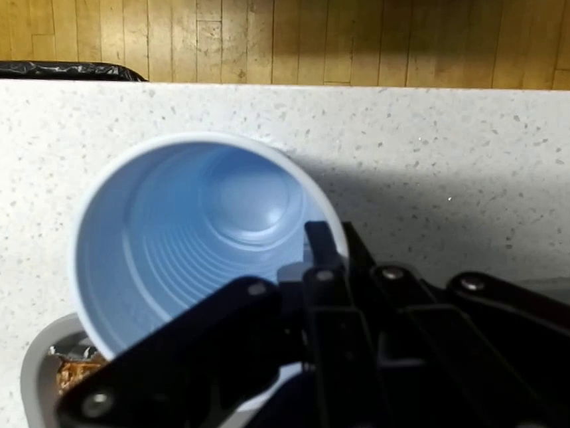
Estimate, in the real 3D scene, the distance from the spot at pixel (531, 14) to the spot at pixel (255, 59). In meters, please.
Roughly 0.541 meters.
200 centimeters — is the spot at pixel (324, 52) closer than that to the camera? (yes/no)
Yes
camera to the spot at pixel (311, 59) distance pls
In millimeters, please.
It's roughly 1025 millimeters from the lens.
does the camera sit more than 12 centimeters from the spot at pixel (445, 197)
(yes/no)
Yes
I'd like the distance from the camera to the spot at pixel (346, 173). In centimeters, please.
25.0 centimeters or so.
